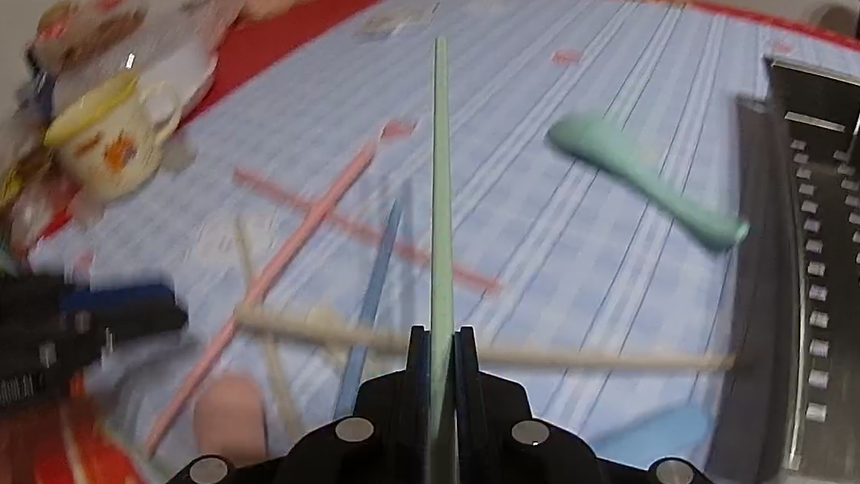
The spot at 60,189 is 1.6 centimetres above the tabletop.
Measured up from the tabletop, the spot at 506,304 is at 0.0 centimetres.
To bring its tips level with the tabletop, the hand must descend 6.1 centimetres.
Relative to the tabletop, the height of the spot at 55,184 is 2.1 centimetres.
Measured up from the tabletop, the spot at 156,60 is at 7.7 centimetres.
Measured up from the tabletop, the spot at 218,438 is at 1.8 centimetres.
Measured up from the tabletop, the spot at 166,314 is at 4.7 centimetres.
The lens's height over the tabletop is 17.4 centimetres.
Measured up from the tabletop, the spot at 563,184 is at 0.0 centimetres.
